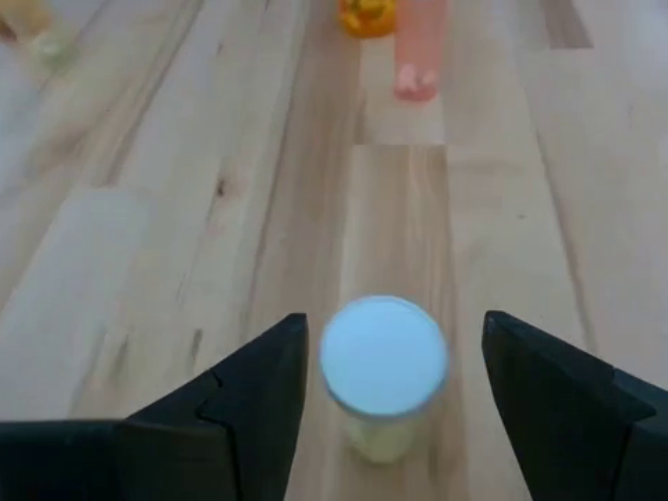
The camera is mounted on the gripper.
The photo places the pink bottle near (418, 56) at a depth of 22 cm.
The range from the camera to the pale white-capped bottle near (383, 365) is 9 cm.
The photo places the surface at (184, 89) at a depth of 26 cm.
The range from the camera to the surface at (9, 183) is 22 cm.
